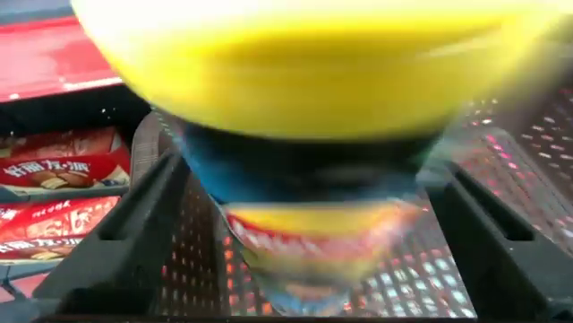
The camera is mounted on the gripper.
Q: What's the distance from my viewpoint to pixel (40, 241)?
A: Pixel (40, 241) has a depth from the camera of 44.0 centimetres.
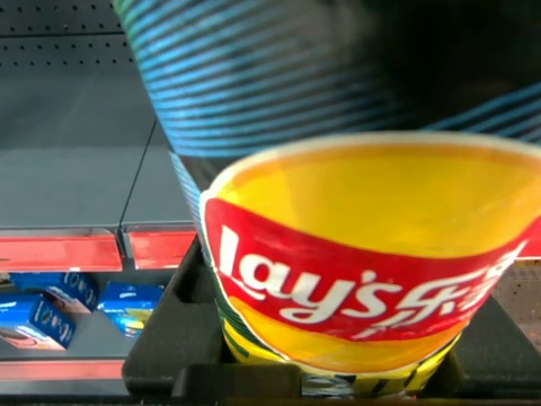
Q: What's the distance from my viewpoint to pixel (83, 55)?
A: Pixel (83, 55) has a depth from the camera of 56.1 centimetres.
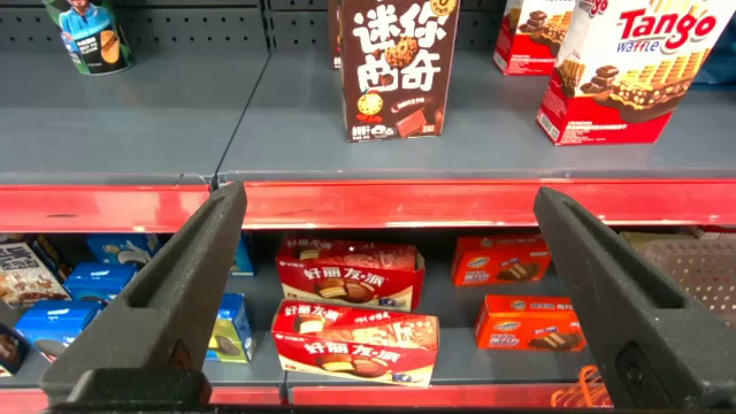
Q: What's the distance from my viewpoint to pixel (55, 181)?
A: Pixel (55, 181) has a depth from the camera of 32.9 centimetres.
